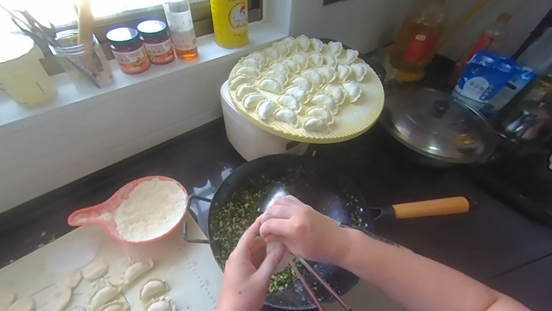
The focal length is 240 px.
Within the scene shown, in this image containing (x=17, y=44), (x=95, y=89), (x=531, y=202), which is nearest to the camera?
(x=17, y=44)

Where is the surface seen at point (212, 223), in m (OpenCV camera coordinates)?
(-0.131, 0.140, 0.508)

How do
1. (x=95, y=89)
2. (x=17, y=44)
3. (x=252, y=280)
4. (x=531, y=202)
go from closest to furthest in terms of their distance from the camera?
1. (x=252, y=280)
2. (x=17, y=44)
3. (x=95, y=89)
4. (x=531, y=202)

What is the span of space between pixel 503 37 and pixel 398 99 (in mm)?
560

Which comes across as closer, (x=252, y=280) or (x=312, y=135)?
(x=252, y=280)

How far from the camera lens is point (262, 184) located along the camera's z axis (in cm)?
64.4

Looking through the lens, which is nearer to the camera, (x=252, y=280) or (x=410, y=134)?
(x=252, y=280)

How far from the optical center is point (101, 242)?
54.7cm

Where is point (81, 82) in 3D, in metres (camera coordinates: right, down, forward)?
(-0.436, -0.164, 0.548)

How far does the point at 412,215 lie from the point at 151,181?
23.89 inches

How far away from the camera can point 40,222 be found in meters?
0.572

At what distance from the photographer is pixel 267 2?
78.7 centimetres

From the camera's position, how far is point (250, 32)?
86.2cm

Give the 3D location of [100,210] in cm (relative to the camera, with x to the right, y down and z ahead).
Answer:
(-39.4, 12.3, 54.9)

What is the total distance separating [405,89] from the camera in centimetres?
81.1

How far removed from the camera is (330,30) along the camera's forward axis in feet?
4.167

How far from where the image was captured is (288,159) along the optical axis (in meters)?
0.641

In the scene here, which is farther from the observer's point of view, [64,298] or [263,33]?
[263,33]

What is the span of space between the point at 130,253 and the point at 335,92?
1.961 feet

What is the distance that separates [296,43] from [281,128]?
0.345m

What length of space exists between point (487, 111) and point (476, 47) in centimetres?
24.6

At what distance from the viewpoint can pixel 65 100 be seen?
0.542m

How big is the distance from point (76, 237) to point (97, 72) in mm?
370
